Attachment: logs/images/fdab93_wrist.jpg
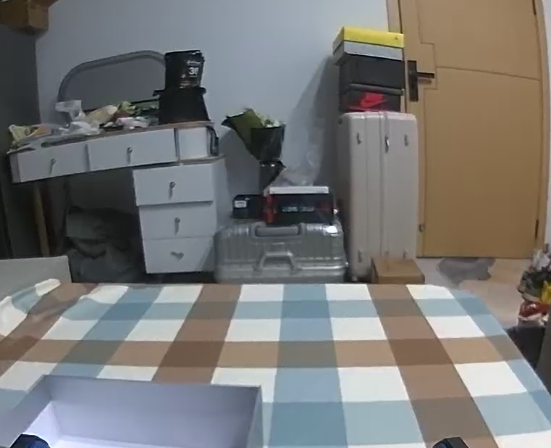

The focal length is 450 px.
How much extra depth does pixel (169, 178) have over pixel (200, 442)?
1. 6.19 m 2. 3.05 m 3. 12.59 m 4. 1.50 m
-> 4.
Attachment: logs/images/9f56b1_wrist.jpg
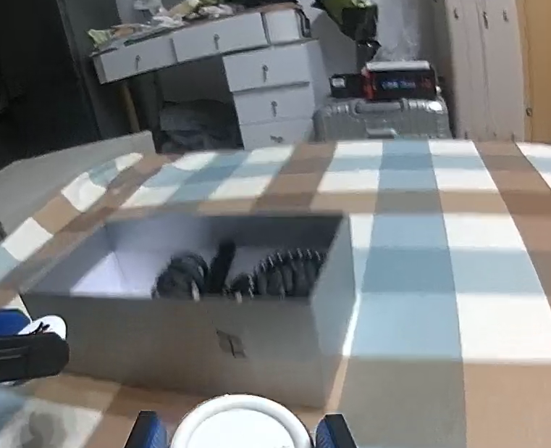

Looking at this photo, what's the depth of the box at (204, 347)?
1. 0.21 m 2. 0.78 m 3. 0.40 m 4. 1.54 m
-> 1.
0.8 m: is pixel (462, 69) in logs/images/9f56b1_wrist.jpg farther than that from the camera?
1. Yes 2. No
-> 1.
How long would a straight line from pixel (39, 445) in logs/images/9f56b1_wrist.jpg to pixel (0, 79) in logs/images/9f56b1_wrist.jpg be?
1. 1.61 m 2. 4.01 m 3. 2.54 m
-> 3.
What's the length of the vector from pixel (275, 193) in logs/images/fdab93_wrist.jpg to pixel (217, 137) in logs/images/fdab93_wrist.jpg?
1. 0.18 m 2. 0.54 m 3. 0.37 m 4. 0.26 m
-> 2.
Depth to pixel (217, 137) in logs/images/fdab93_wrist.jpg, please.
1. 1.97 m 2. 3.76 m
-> 1.
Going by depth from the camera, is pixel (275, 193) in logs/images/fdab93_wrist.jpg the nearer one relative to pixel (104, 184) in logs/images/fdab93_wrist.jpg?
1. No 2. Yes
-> 2.
